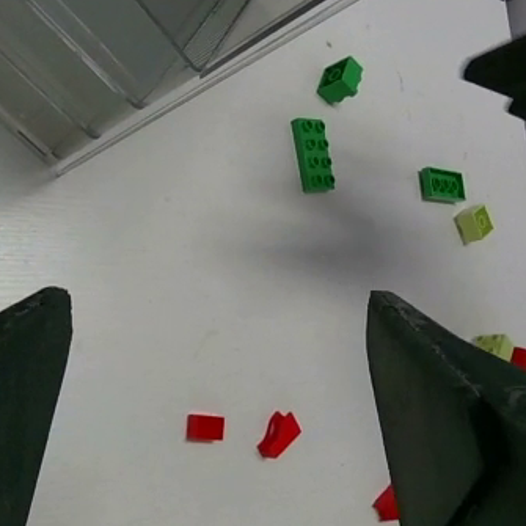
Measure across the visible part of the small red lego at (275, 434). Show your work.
Physical span ≈ 3.7 cm
Edges: (259, 452), (294, 416)
Apparent span = √((294 − 259)² + (452 − 416)²) = 50 px
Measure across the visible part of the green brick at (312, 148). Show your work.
Physical span ≈ 6.3 cm
Edges: (307, 120), (320, 191)
Apparent span = √((320 − 307)² + (191 − 120)²) = 72 px
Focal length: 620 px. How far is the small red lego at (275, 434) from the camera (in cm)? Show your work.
Depth = focal length × physical span / apparent span = 620 × 3.7 / 50 = 45.9 cm
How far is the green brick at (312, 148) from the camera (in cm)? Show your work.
Depth = focal length × physical span / apparent span = 620 × 6.3 / 72 = 54.2 cm
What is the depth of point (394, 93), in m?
0.646
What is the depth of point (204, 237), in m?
0.456
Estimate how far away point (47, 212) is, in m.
0.383
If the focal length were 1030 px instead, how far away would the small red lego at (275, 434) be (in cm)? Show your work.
Depth = focal length × physical span / apparent span = 1030 × 3.7 / 50 = 76.2 cm
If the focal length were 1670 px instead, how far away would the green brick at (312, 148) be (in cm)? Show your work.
Depth = focal length × physical span / apparent span = 1670 × 6.3 / 72 = 146.1 cm
